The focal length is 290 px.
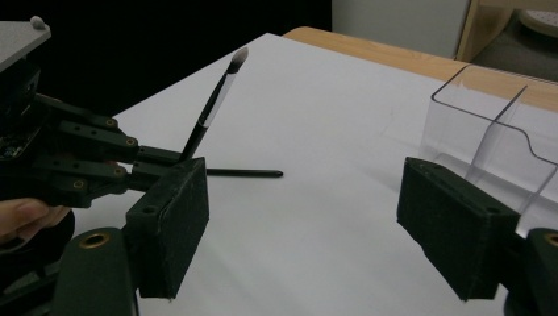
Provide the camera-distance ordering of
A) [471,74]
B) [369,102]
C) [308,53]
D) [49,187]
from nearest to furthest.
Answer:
1. [49,187]
2. [471,74]
3. [369,102]
4. [308,53]

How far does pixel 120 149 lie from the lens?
7.68 inches

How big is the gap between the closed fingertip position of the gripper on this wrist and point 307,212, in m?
0.175

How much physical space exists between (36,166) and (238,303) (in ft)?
0.556

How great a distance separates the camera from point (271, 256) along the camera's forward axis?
254 mm

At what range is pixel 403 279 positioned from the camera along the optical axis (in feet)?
0.727

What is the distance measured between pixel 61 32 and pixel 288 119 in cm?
100.5

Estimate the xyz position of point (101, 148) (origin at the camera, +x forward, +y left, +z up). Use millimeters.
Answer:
(193, 120, 6)

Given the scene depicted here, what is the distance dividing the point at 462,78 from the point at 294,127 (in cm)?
19.5

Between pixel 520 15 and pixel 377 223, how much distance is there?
1.875 m

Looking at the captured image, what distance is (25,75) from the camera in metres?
0.150

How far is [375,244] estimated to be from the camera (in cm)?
24.5

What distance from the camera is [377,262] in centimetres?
23.4

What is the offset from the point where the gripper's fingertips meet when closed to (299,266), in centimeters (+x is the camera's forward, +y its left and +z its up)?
(13.1, -0.9, -8.6)

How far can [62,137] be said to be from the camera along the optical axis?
184mm

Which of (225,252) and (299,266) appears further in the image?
(225,252)

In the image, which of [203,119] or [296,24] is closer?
[203,119]

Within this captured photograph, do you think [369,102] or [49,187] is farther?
[369,102]

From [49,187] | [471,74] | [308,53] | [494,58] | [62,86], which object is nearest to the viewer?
[49,187]

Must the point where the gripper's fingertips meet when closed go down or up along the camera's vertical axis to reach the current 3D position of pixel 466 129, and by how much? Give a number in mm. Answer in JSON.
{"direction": "up", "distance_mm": 27}

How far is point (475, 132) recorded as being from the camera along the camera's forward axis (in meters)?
0.199

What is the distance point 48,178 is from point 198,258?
0.144 m

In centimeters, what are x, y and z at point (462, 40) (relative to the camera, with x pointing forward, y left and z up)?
(128.0, -83.3, 53.1)

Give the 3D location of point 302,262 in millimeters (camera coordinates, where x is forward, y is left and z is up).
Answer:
(245, -20, -90)

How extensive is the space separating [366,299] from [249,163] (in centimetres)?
19.0

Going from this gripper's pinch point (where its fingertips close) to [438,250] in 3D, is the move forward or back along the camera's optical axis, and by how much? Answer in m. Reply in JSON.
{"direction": "back", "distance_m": 0.032}

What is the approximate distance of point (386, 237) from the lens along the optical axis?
0.812ft
